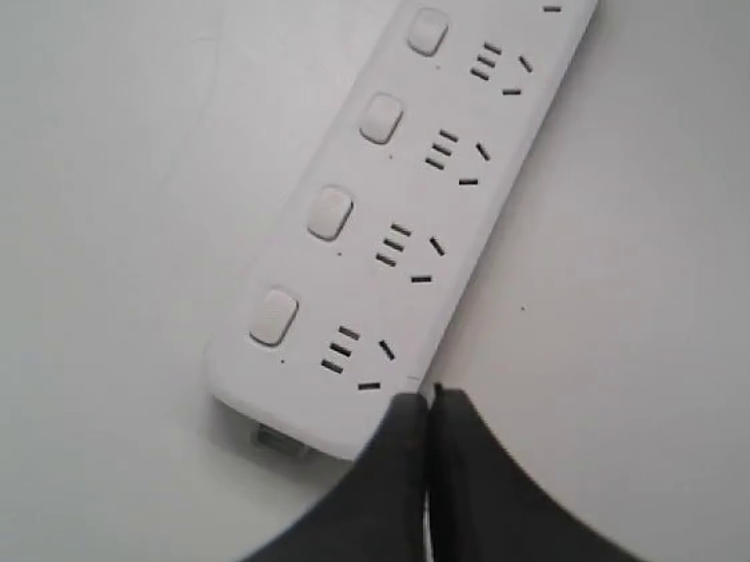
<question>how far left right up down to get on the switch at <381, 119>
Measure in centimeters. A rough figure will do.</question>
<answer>2 to the left; 5 up</answer>
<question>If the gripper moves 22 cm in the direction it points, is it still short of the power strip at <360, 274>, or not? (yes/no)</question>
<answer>no</answer>
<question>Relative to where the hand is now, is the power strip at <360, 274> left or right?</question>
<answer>left</answer>
